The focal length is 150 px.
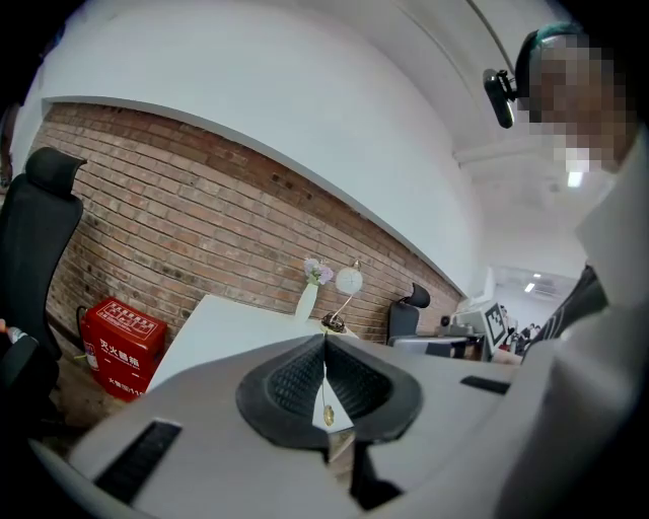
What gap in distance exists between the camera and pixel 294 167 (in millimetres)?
636

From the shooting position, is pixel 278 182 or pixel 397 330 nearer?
pixel 278 182

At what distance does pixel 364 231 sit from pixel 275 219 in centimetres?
55.6

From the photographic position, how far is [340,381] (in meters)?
0.082

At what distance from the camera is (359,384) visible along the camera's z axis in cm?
6.6

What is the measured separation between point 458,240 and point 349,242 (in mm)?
1562

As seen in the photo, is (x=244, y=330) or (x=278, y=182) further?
(x=278, y=182)

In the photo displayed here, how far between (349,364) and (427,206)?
1365 mm

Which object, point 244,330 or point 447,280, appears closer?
point 244,330

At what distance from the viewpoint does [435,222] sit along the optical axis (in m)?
1.146

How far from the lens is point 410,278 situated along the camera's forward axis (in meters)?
1.276

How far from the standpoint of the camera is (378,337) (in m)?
1.183

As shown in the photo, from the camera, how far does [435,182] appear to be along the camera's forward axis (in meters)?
1.109

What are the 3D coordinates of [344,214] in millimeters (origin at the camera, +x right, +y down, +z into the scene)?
(115, -267, 878)

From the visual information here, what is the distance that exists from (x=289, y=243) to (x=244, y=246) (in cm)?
21.5

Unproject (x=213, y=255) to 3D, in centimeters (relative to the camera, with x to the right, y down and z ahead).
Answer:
(-49.9, -1.7, 60.1)

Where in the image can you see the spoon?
(328, 415)

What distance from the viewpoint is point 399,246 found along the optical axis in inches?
44.90
